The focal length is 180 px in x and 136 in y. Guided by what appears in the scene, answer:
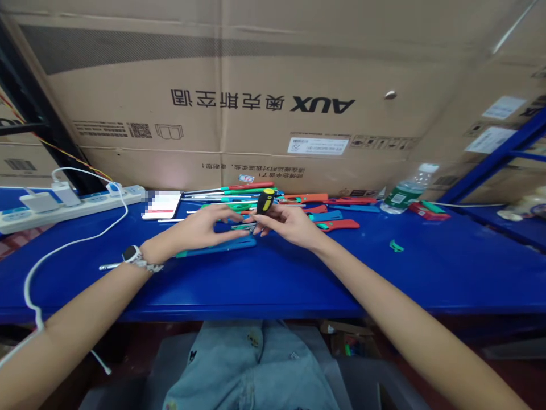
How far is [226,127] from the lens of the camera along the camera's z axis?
1.354 ft

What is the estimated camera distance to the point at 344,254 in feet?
0.941

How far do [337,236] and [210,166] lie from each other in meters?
0.419

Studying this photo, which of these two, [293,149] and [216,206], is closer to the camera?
[216,206]

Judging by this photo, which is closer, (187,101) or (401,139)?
(187,101)

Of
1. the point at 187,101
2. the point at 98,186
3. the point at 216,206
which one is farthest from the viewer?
the point at 98,186

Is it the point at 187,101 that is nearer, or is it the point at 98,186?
the point at 187,101

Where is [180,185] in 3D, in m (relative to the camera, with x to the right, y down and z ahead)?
(-0.276, -0.077, 0.506)

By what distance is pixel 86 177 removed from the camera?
0.431 meters

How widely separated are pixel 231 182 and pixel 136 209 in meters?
0.281

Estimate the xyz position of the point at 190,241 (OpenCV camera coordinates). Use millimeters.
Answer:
(-124, 73, 259)

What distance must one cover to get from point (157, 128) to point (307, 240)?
1.477ft

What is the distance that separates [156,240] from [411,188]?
63.0 cm

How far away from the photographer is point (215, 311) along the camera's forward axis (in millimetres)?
387

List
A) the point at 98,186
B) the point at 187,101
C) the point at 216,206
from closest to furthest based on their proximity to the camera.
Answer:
the point at 216,206 < the point at 187,101 < the point at 98,186

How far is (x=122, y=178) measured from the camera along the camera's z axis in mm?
467

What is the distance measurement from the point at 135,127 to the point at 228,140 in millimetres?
214

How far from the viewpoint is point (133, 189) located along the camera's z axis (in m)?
0.455

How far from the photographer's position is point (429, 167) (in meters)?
0.507

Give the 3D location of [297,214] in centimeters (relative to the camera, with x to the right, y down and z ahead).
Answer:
(3.7, 2.0, 30.7)

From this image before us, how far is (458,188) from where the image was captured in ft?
2.278

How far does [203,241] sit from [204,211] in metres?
0.068

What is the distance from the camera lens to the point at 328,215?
0.493 metres
